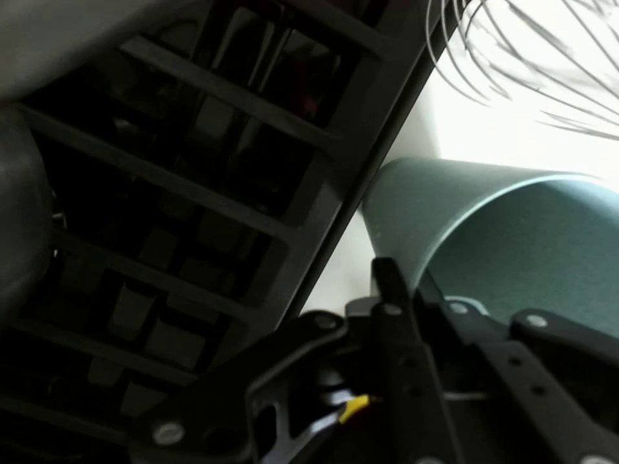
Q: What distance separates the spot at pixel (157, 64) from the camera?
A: Approximately 0.217 meters.
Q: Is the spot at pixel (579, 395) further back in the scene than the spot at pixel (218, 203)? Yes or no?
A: No.
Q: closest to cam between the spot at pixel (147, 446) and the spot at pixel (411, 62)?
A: The spot at pixel (147, 446).
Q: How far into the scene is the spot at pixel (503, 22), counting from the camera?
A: Approximately 0.253 meters.
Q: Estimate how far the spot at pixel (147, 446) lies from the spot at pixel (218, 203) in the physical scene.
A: Approximately 0.166 meters.
